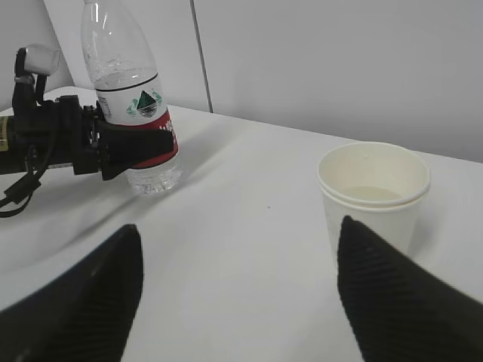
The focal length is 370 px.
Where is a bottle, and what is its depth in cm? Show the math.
Position in the image: (118, 56)
Edge pixels: (100, 105), (160, 82)
Span in the image = √((160 - 100)² + (105 - 82)²) = 64 px
Physical span ≈ 6.3 cm
Distance from the camera = focal length × physical span / span in the image = 370 × 6.3 / 64 = 36.4 cm
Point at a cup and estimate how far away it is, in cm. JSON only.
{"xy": [376, 182], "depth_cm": 29.7}
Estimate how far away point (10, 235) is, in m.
0.412
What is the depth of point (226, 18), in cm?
51.5
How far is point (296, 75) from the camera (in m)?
0.489
